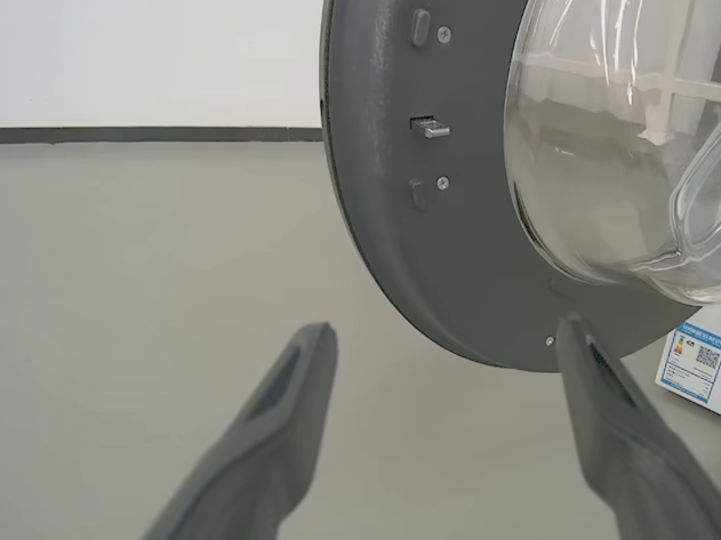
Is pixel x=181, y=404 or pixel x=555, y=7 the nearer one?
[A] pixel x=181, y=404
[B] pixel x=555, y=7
B

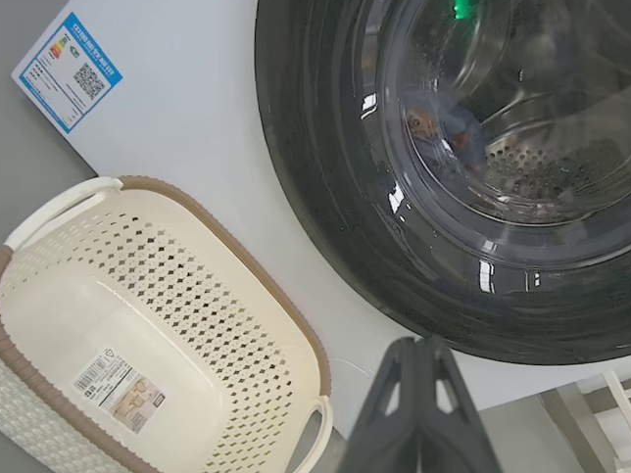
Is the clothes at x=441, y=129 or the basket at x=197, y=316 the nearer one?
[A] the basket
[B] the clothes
B

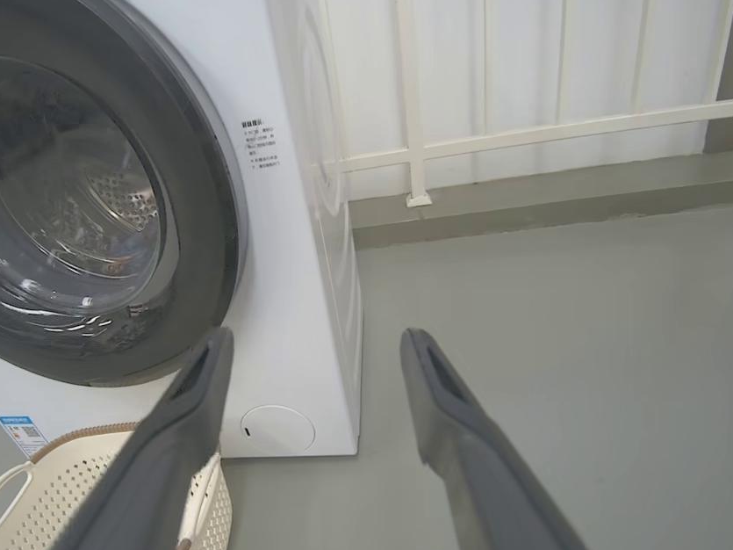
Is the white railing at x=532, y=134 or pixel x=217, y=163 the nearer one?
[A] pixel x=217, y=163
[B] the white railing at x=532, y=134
A

